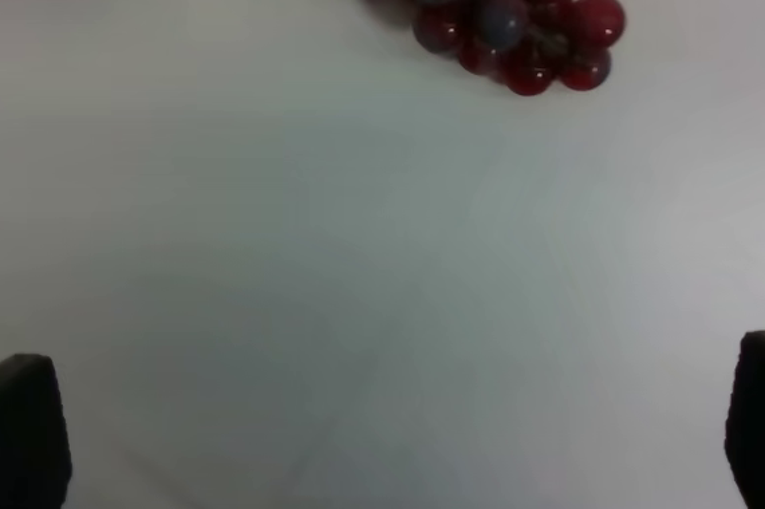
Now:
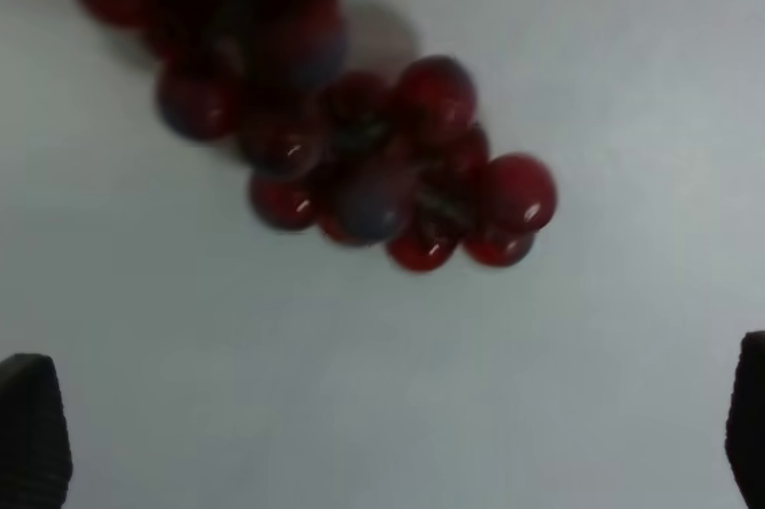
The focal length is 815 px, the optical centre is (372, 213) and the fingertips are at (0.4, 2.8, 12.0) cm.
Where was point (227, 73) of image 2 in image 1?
out of view
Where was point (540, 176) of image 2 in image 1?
[612, 5]
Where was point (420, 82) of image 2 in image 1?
out of view
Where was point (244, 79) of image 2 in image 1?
out of view
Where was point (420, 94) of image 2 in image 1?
out of view
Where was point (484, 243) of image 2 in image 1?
[574, 69]
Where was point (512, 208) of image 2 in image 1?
[594, 28]
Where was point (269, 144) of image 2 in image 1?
out of view
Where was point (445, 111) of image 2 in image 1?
out of view
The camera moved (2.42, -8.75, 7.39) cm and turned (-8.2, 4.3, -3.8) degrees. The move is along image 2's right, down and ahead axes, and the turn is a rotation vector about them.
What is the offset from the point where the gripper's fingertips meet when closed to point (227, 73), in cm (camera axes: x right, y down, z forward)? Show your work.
Match in image 1: out of view, so can't triangulate
Depth by eye ≈ 15.8 cm
Right of the camera = (x - centre x) × depth / focal length = (227 - 372) × 15.8 / 815 = -2.8 cm
Down from the camera = (y - centre y) × depth / focal length = (73 - 213) × 15.8 / 815 = -2.7 cm
Offset = (right, down, depth) - fingertips = (-2.8, -2.7, 15.8) - (0.4, 2.8, 12.0) = (-3.2, -5.5, 3.8) cm
Would closing now pinch that exact spot? no
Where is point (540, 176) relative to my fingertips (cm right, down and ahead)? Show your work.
Match in image 1: (612, 5)
Lens distortion: small
With the camera's turn undone = (612, 5) rotated by (8.2, -4.3, 3.8) degrees = (574, -104)
Shift in y = -104 - 176 = -280 px
Pixels from centre = -104 - 213 = -317 px
Depth = (focal length × move down - pixels from centre × move ahead) / shift = (815 × (-8.75) - (-317) × 7.39) / (-280) = (-7131.25 - (-2342.63)) / (-280) = -4788.62 / (-280) = 17.1 cm
Right of the camera = (x - centre x) × depth / focal length = (540 - 372) × 17.1 / 815 = 3.5 cm
Down from the camera = (y - centre y) × depth / focal length = (176 - 213) × 17.1 / 815 = -0.8 cm
Offset = (right, down, depth) - fingertips = (3.5, -0.8, 17.1) - (0.4, 2.8, 12.0) = (3.1, -3.6, 5.1) cm
Would closing now pinch that exact spot? no
